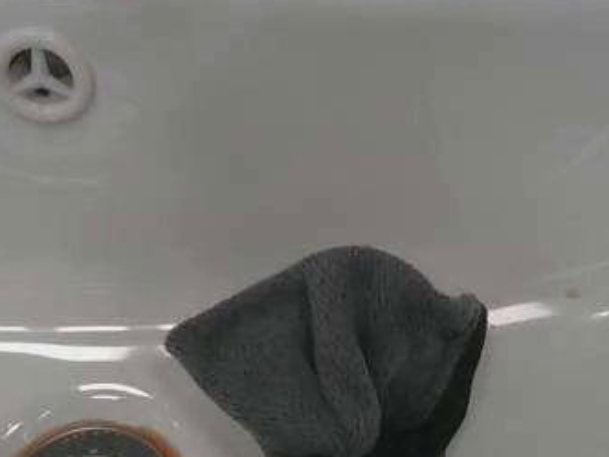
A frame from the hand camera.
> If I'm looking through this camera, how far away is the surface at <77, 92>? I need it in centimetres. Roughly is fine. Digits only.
20
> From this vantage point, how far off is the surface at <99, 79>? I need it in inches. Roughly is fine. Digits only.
8
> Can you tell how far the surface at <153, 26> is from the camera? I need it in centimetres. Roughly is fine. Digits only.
19
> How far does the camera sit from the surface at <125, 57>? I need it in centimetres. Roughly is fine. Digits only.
20
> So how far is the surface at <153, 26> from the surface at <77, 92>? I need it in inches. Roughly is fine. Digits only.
1
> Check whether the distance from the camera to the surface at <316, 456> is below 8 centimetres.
No.
